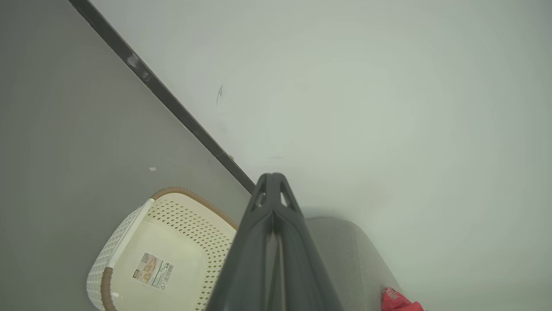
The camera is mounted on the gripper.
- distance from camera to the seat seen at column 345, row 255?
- 61.3 cm.
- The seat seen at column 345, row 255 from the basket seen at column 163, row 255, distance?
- Roughly 48.6 cm in a straight line.
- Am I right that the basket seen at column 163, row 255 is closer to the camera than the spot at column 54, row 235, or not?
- no
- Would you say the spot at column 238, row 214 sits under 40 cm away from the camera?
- no
